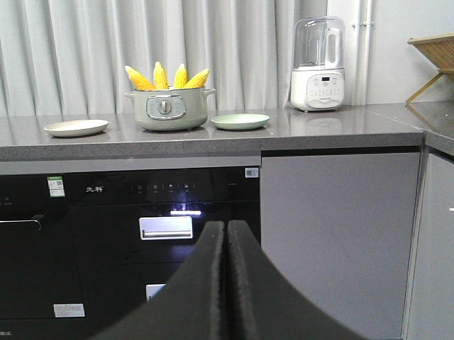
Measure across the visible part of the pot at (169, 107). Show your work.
True size ≈ 12.5 cm
Endpoints: (169, 89), (171, 130)
Size in pixels = √((171 − 169)² + (130 − 89)²) = 41 px
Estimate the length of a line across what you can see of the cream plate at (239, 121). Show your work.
True size ≈ 17.6 cm
Endpoints: (212, 121), (267, 121)
Size in pixels = 267 − 212 = 55 px
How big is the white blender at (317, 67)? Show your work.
True size ≈ 36.5 cm
Endpoints: (316, 110), (320, 17)
Size in pixels = √((320 − 316)² + (110 − 17)²) = 93 px
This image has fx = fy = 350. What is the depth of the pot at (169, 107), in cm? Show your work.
Distance = focal length × true size / size in pixels = 350 × 12.5 / 41 = 106.7 cm
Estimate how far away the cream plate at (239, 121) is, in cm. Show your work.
Distance = focal length × true size / size in pixels = 350 × 17.6 / 55 = 112.0 cm
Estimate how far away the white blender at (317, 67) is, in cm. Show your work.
Distance = focal length × true size / size in pixels = 350 × 36.5 / 93 = 137.4 cm
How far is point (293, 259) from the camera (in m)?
1.122
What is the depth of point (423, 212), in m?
1.034
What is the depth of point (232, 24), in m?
1.506
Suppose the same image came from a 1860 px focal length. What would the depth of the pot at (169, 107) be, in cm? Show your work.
Distance = focal length × true size / size in pixels = 1860 × 12.5 / 41 = 567.1 cm
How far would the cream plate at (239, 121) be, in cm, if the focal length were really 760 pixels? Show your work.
Distance = focal length × true size / size in pixels = 760 × 17.6 / 55 = 243.2 cm
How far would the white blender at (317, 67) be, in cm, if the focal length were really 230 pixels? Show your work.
Distance = focal length × true size / size in pixels = 230 × 36.5 / 93 = 90.3 cm
